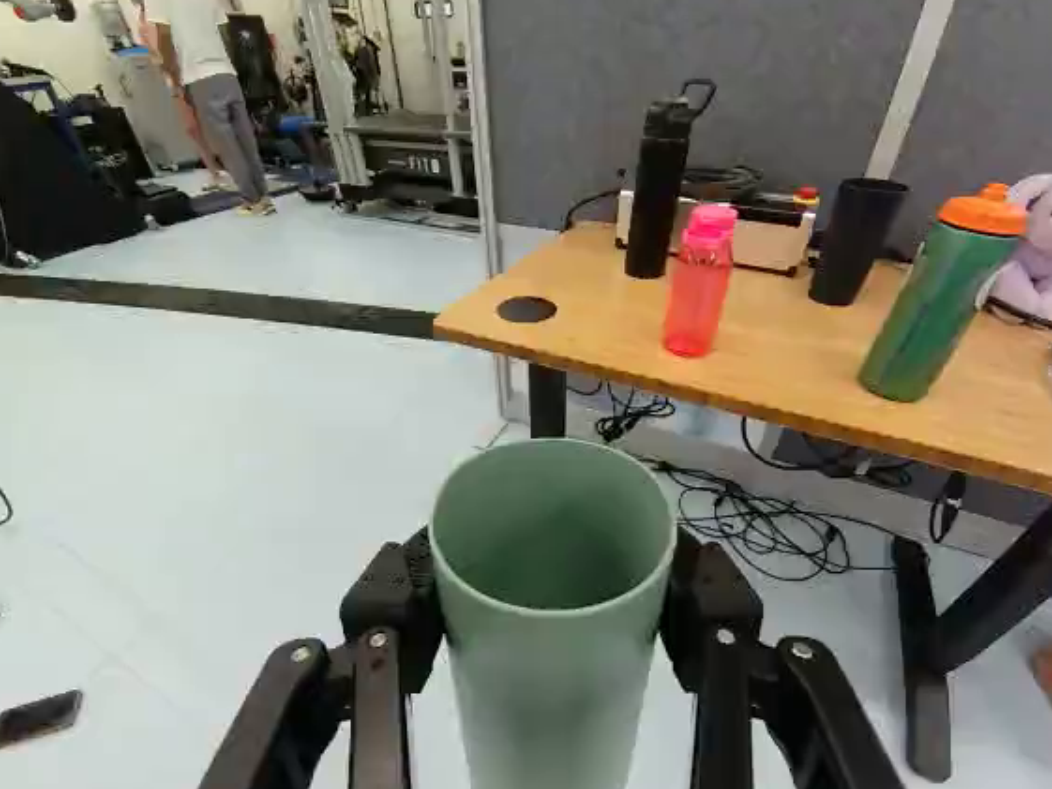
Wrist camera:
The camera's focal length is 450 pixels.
Query: What is the true length of the pink bottle at (702, 265), not its size in pixels?
Result: 172 mm
Query: Would you mind estimating how wide the pink bottle at (702, 265) is?
Result: 62 mm
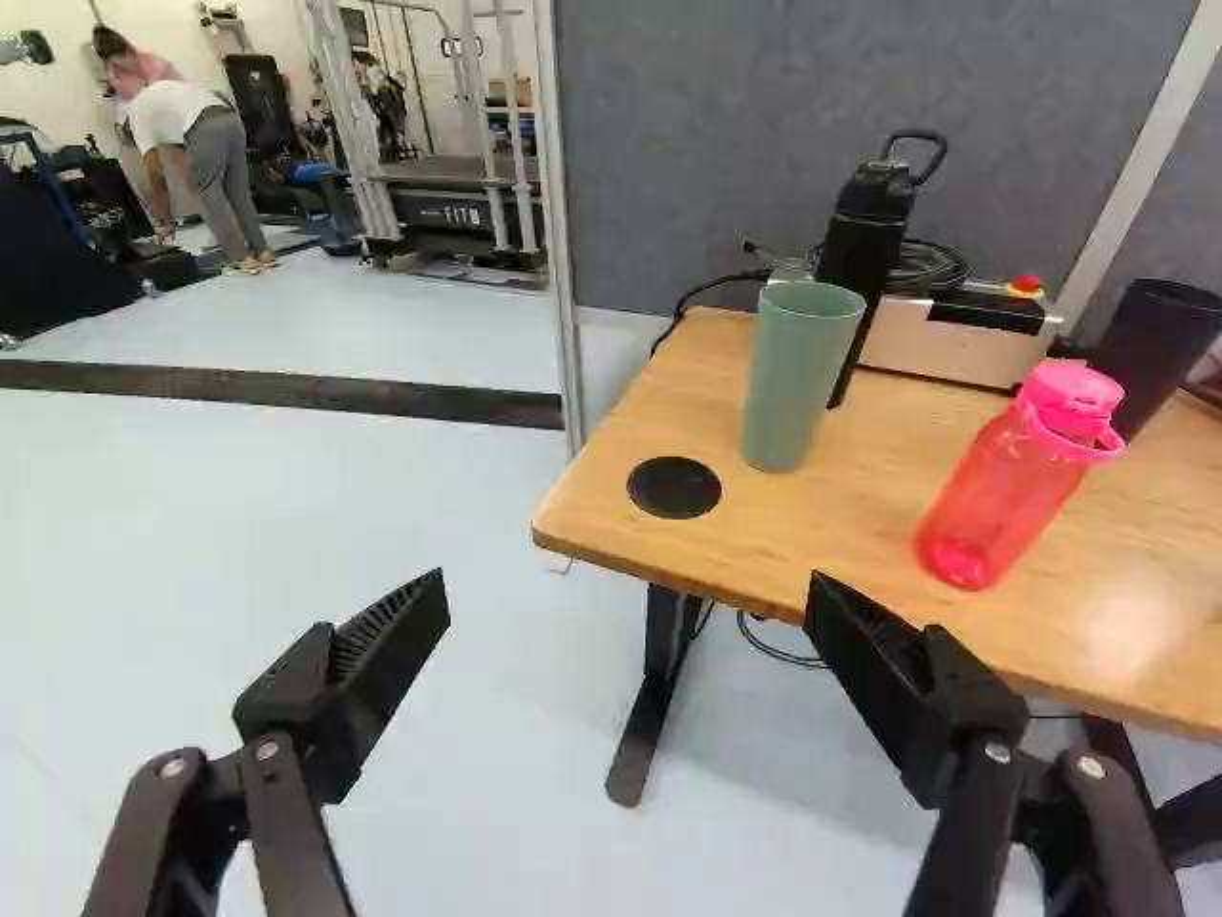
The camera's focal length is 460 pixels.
Query: Would you mind estimating how wide the round black disc at (673, 488) is?
Result: 91 mm
